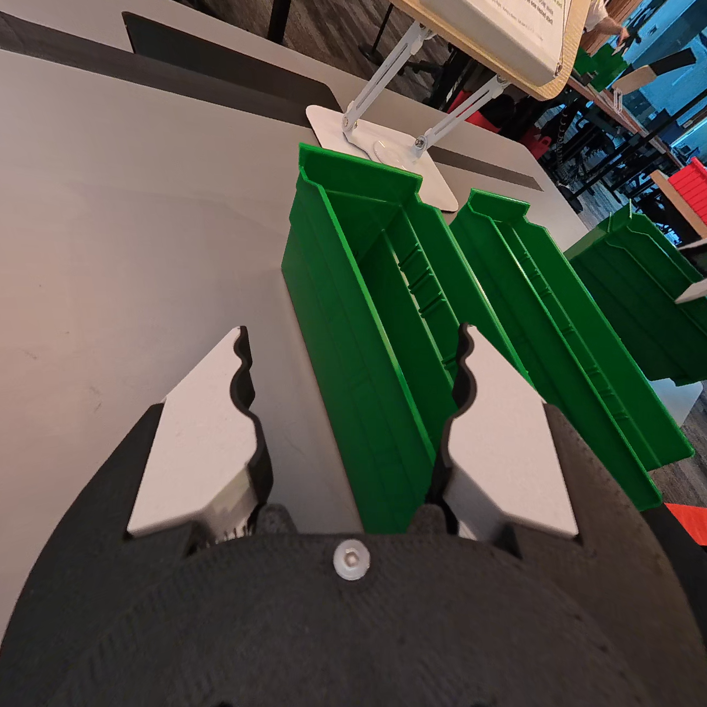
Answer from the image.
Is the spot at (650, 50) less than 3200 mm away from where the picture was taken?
No.
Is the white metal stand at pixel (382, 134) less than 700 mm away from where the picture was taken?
Yes.
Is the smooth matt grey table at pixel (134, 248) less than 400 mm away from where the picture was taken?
Yes.
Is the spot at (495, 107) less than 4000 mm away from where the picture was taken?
Yes.
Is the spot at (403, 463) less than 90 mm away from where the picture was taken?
No.
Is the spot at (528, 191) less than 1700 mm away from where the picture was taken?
Yes.
